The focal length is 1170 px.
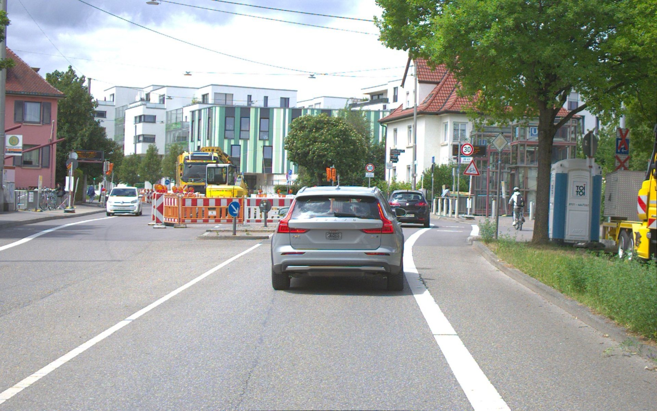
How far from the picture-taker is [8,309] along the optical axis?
551 inches

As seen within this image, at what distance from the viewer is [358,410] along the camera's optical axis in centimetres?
794

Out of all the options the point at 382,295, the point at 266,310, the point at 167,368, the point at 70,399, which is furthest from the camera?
the point at 382,295

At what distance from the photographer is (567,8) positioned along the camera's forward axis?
2510 cm

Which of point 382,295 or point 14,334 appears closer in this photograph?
point 14,334

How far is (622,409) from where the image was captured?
7.99m

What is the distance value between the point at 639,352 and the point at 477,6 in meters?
16.0

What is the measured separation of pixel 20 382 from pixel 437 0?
20000mm

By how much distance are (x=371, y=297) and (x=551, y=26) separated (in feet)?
52.5

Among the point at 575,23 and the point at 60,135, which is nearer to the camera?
the point at 575,23

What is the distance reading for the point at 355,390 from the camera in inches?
343

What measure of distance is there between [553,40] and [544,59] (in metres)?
0.81

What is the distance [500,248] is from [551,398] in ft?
57.2

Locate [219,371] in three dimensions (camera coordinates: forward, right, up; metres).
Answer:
(9.62, -0.87, -1.39)

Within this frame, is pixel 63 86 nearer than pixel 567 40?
No

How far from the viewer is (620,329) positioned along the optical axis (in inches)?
467

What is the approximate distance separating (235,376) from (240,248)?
56.9 feet

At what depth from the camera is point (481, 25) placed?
1022 inches

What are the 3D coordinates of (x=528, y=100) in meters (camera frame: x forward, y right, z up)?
(30.13, 5.20, 2.58)

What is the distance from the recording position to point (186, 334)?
11.8 m

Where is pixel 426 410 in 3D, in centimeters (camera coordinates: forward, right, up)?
(796, 68, -141)

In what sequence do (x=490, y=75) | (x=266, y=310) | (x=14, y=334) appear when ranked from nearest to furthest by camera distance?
(x=14, y=334) → (x=266, y=310) → (x=490, y=75)

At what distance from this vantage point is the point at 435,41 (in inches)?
1055
